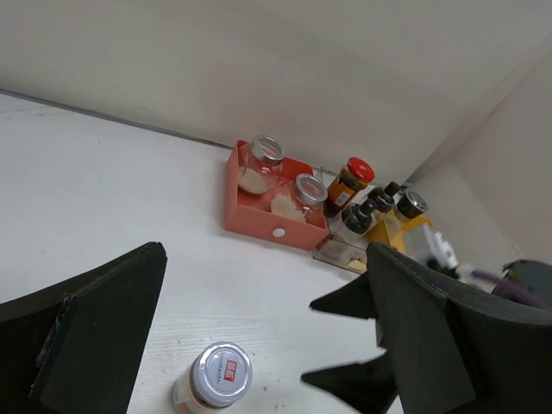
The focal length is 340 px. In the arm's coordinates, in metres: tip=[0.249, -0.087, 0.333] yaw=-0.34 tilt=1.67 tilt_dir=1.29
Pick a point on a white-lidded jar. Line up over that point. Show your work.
White-lidded jar: at (216, 381)
Going straight down, the gripper lands: below the image
Error right in the image ~ 0.058 m
Error up in the image ~ 0.025 m
Image right, in the arm's axes = (cos(yaw), sin(yaw)) = (cos(-0.34), sin(-0.34)) = (0.943, -0.333)
Image up, in the arm's axes = (-sin(yaw), cos(yaw)) = (0.333, 0.943)
Move = error right * image right + error up * image up = 0.058 * (0.943, -0.333) + 0.025 * (0.333, 0.943) = (0.063, 0.004) m
Target = tip + move = (0.249, -0.087) + (0.063, 0.004) = (0.312, -0.083) m
Length of the move = sqrt(0.063**2 + 0.004**2) = 0.063 m
Lined up before the move (within 0.02 m)? 0.063 >= 0.02, so no
